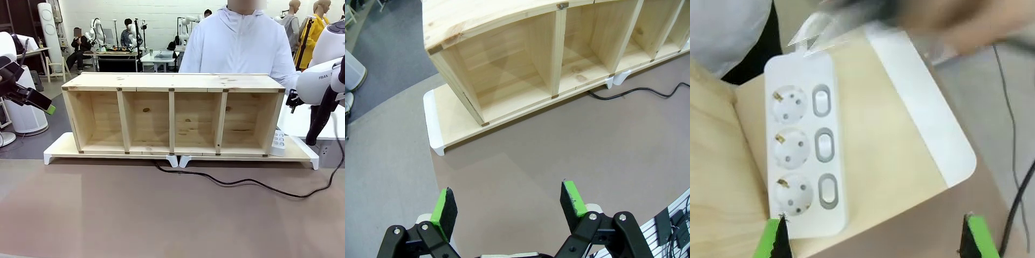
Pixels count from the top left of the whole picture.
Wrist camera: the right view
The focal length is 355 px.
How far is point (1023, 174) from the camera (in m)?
1.250
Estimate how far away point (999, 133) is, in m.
1.290
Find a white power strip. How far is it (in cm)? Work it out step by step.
Position in the image: (803, 144)
Edge pixels: (796, 52), (810, 236)
Size in pixels = √((810 − 796)² + (236 − 52)²) = 185 px
Actual size ≈ 17.3 cm
Distance from the camera = focal length × actual size / size in pixels = 355 × 17.3 / 185 = 33.2 cm
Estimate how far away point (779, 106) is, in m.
0.333
